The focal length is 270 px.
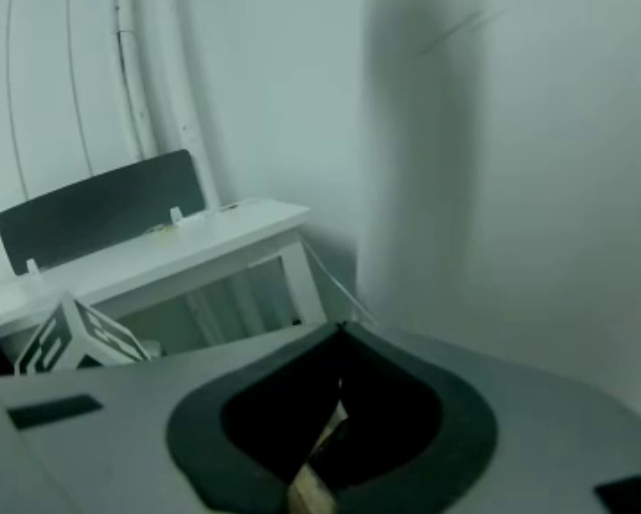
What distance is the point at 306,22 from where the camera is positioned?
462 mm

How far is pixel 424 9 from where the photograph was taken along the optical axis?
25.1cm

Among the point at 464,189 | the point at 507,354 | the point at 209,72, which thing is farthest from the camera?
the point at 209,72

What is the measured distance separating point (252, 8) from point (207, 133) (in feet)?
1.87

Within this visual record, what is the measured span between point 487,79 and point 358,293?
0.66m

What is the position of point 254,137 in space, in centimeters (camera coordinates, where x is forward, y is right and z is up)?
(99.1, -27.2, 46.1)

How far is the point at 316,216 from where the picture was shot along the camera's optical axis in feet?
2.73

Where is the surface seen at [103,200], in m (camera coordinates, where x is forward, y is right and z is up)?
(0.838, -0.787, 0.162)

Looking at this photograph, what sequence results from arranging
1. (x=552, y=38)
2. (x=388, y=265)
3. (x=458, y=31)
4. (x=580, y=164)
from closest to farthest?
(x=552, y=38)
(x=580, y=164)
(x=458, y=31)
(x=388, y=265)

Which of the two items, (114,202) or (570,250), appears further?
(114,202)

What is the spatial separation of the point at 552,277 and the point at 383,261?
371mm

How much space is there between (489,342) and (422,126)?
15.79 inches

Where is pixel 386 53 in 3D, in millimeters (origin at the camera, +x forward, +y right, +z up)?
(342, 103, 319)

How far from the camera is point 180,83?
2.856 ft

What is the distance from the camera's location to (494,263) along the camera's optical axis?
36.9 cm

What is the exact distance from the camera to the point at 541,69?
185 mm

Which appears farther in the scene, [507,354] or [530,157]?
[507,354]

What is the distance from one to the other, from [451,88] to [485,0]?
121mm

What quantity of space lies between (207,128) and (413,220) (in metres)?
1.00

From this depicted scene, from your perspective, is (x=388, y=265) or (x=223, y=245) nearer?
(x=223, y=245)

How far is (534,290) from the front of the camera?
1.076 ft

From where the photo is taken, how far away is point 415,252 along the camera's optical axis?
1.697 ft

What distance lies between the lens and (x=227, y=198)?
1.16 meters
